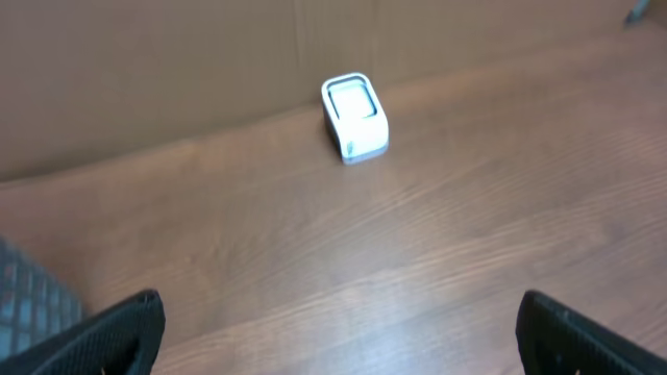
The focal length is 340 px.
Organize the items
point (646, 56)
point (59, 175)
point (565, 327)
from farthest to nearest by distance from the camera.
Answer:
point (646, 56), point (59, 175), point (565, 327)

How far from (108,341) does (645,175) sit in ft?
2.481

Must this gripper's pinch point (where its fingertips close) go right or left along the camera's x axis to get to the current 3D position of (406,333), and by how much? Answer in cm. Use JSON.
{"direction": "right", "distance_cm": 9.4}

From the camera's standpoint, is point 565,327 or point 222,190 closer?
point 565,327

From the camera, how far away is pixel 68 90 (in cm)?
52.9

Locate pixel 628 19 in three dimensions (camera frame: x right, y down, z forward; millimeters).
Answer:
(708, -410, 808)

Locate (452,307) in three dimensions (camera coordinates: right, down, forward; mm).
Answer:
(158, 158, 451)

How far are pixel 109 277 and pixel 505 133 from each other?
70.2cm

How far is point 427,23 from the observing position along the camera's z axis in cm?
64.0

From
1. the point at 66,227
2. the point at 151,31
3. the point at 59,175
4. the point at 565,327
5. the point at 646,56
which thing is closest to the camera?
the point at 565,327

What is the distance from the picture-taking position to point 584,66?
0.738m

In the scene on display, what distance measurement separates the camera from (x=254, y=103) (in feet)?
2.145

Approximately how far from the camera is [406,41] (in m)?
0.655

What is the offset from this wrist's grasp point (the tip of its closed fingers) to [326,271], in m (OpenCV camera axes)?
(-0.011, 0.084, 0.391)

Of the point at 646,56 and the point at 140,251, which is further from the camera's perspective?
the point at 646,56

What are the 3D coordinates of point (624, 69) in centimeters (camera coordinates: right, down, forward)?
(62.9, -26.1, 72.7)

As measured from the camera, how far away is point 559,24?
29.39 inches

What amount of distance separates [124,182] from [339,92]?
1.338 ft

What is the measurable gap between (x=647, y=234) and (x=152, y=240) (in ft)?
2.470

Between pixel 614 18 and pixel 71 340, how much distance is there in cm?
110.2

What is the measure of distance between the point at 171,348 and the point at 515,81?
78.6cm

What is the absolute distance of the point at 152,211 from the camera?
0.554 meters

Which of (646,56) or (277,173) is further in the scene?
(646,56)

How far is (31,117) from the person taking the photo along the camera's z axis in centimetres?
54.5

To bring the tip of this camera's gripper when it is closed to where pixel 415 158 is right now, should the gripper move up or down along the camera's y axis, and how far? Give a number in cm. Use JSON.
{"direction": "up", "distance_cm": 8.8}

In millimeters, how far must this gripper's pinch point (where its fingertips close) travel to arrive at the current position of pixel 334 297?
386

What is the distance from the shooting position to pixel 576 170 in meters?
0.576
